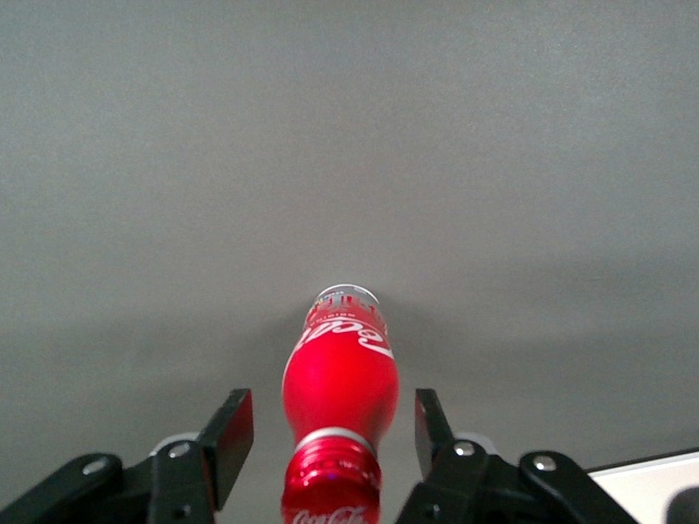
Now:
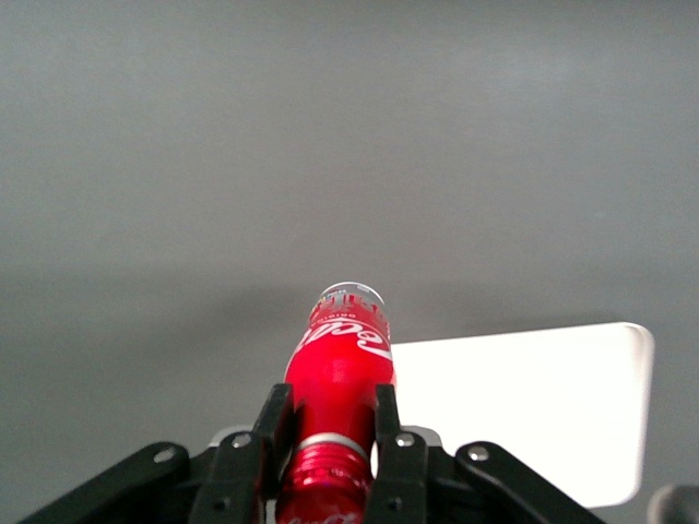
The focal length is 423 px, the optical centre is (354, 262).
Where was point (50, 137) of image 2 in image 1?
[64, 199]
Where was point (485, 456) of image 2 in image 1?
on the gripper
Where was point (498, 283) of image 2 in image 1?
out of view
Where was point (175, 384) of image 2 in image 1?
out of view
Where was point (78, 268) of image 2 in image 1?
[116, 397]
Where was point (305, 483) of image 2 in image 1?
moved
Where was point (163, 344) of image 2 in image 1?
[255, 501]
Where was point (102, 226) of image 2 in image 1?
[149, 328]
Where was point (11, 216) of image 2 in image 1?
[11, 329]
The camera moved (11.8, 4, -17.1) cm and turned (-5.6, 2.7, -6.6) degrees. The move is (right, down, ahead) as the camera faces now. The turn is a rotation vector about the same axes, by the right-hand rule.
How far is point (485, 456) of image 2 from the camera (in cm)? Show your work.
In image 1: it moves with the camera, so can't triangulate
Estimated depth ≈ 9.7 cm
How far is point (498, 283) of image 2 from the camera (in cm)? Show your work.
In image 1: out of view, so can't triangulate
Estimated depth ≈ 49.3 cm
